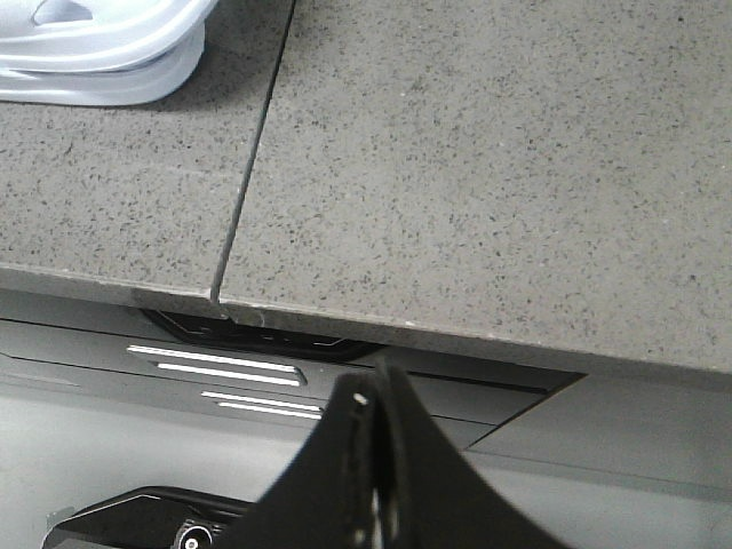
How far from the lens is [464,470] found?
0.08 metres

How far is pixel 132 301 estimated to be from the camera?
0.30 metres

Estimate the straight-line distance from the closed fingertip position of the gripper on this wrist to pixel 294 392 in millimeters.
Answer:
569

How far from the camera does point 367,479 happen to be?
89 mm

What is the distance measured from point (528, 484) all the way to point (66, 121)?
952mm

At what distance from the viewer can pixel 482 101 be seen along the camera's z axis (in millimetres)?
323

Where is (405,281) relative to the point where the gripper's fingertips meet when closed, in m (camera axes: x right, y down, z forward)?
(0.019, -0.022, 0.164)

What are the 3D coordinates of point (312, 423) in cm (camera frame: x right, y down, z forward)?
(-8.5, 28.0, 97.1)

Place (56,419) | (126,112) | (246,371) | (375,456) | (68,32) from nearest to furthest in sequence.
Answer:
(375,456) < (68,32) < (126,112) < (246,371) < (56,419)

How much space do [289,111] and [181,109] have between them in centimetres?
6.3

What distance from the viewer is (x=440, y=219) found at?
0.29 metres

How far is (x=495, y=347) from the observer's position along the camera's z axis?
10.85 inches

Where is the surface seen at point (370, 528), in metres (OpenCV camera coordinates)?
(0.001, 0.044, 0.092)

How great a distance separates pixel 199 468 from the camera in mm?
1052

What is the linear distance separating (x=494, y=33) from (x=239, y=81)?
15.6cm

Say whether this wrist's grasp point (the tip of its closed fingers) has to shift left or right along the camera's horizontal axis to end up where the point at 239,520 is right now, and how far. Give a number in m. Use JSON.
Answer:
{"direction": "left", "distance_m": 0.017}

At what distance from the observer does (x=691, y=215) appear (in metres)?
0.29

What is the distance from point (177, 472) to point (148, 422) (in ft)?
0.37

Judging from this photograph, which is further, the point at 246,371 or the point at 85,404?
the point at 85,404

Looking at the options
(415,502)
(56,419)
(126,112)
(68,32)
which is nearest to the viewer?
(415,502)

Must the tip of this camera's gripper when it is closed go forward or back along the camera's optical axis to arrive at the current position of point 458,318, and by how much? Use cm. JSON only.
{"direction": "forward", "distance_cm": 15.6}

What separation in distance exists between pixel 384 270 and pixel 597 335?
10.6 cm

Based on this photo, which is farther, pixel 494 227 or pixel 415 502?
pixel 494 227

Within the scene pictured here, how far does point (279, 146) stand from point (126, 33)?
0.299 ft

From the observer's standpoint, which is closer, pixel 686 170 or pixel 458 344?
pixel 458 344

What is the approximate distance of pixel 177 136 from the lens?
31.9 centimetres

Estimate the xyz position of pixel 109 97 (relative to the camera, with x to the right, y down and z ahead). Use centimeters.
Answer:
(-14.2, -9.1, 31.8)
